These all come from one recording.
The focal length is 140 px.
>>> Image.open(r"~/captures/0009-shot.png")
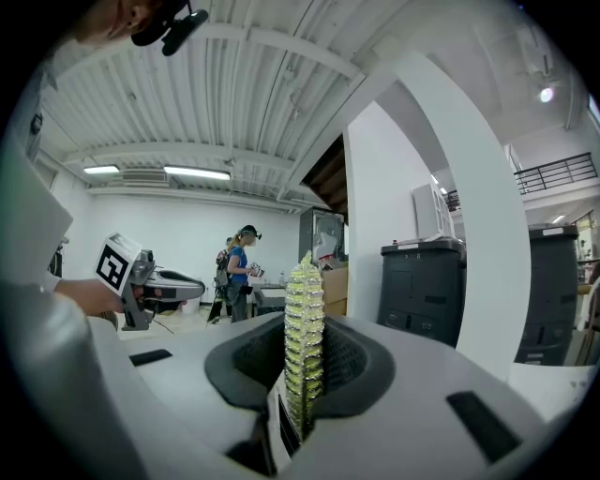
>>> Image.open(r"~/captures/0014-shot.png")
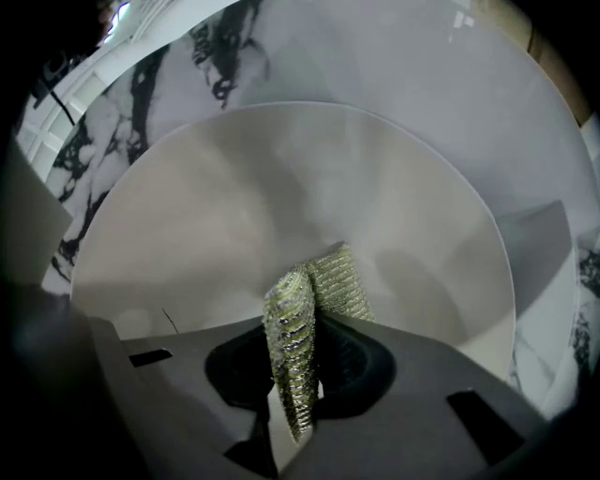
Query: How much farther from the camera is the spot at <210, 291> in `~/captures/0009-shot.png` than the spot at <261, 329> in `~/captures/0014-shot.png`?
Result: 2.85 m
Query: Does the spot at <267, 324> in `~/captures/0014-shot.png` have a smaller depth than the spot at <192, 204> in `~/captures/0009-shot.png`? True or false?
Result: true
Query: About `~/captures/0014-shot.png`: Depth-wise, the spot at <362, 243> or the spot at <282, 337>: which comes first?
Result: the spot at <282, 337>
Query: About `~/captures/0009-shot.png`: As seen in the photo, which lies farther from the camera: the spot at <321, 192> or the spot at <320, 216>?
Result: the spot at <321, 192>
